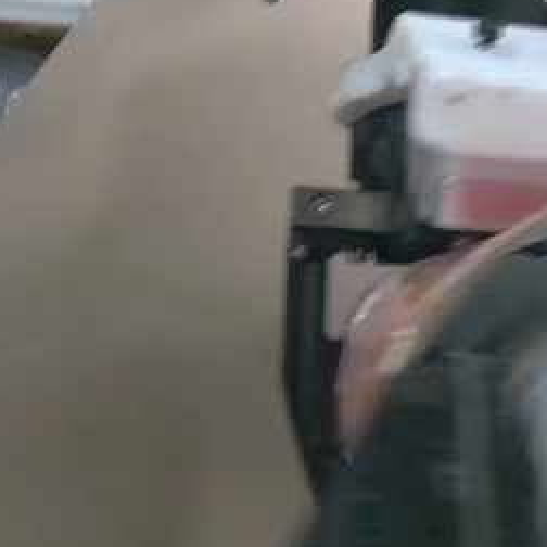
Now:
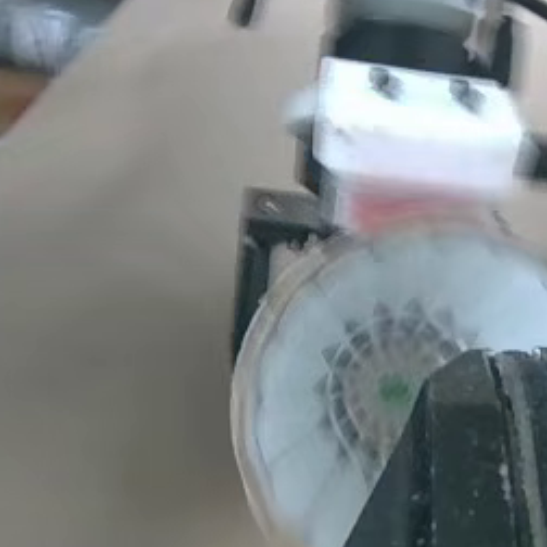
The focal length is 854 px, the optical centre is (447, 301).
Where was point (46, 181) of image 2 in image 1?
[5, 228]
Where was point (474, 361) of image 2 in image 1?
on the gripper
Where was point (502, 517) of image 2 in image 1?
on the gripper
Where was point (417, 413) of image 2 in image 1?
on the gripper
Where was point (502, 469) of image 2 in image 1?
on the gripper
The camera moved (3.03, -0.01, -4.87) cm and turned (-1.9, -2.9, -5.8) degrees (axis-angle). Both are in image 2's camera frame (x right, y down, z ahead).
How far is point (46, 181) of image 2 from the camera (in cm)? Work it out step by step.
Same point in image 1: (5, 228)
Lens distortion: small
With the camera's turn undone = (5, 228) rotated by (1.9, 2.9, 5.8) degrees = (67, 160)
Parallax in x = 67 - 46 = 21 px
Pixels from centre = 67 - 447 = -380 px
Depth = (focal length · move right - pixels from centre · move ahead) / parallax = (854 · 3.03 - (-380) · (-4.87)) / 21 = (2587.62 - 1850.6) / 21 = 737.02 / 21 = 35.1 cm
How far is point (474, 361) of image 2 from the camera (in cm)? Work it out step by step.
Same point in image 1: it moves with the camera, so can't triangulate
Estimated depth ≈ 8.3 cm
